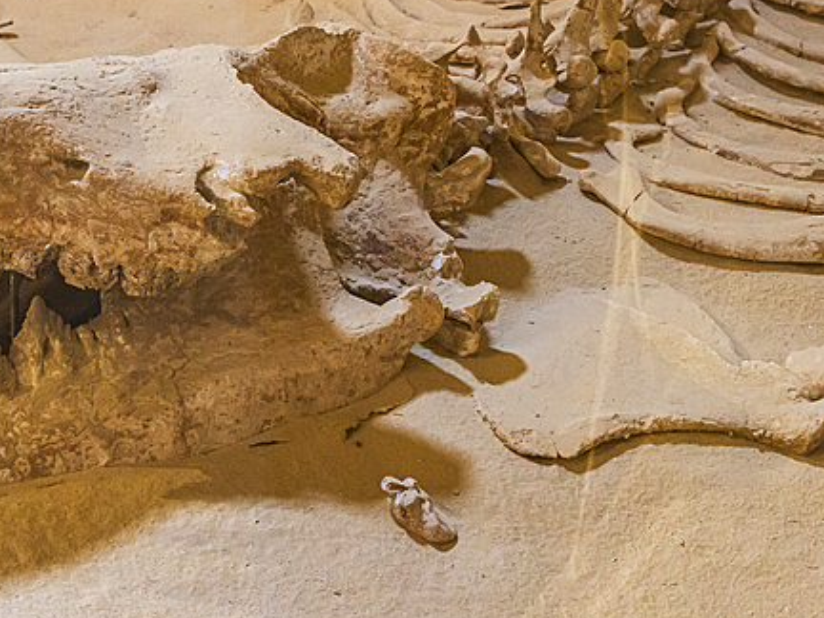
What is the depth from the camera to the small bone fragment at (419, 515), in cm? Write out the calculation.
Edge pixels: (385, 476), (442, 546)
Physical span across the view ≈ 13.0 cm
Apparent span = √((442 − 385)² + (546 − 476)²) = 90 px
Focal length ≈ 1590 px
Distance = focal length × physical span ÷ apparent span = 1590 × 13.0 ÷ 90 = 229.7 cm
